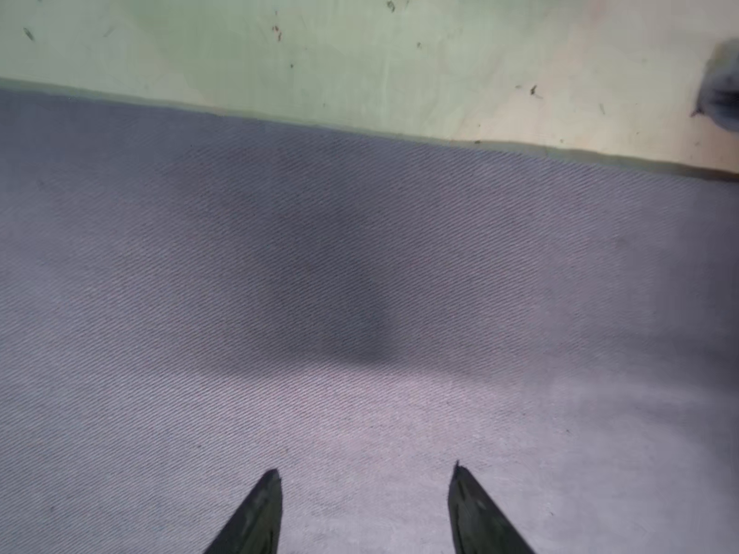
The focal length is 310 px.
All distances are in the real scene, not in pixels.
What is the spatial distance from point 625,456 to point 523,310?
9.0cm

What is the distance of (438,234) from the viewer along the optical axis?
12.8 cm

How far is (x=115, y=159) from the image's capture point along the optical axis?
0.385 feet

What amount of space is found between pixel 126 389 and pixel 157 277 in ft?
0.155

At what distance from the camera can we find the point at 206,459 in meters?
0.133

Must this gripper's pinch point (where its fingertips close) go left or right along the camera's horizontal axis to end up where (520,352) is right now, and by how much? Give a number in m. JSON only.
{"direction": "right", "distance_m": 0.068}

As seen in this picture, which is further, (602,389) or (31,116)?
(602,389)

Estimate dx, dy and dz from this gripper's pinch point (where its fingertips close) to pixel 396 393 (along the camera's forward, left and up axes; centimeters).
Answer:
(4.5, -1.4, 0.7)

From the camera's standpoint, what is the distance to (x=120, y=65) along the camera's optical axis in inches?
4.48

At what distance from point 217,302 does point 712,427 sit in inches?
9.33

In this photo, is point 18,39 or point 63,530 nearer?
point 18,39

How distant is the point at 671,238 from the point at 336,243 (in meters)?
0.143

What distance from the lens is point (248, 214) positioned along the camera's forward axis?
123 millimetres

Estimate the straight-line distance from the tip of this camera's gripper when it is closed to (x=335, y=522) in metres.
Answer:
0.075

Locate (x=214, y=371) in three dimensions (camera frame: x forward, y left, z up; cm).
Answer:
(12.9, 6.6, -3.8)

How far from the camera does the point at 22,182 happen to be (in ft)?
0.381

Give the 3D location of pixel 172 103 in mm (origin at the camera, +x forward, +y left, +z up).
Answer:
(116, 72, 59)

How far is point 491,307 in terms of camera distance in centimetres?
13.4

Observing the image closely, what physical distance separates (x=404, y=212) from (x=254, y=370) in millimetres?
88

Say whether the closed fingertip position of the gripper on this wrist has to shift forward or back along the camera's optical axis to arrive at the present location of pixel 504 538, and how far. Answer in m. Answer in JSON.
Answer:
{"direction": "back", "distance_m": 0.029}

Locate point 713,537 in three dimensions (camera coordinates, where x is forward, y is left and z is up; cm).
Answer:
(15.9, -18.3, -12.9)

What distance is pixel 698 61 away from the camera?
0.126m

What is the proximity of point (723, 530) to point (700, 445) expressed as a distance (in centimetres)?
5.5

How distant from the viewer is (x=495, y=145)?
0.412ft
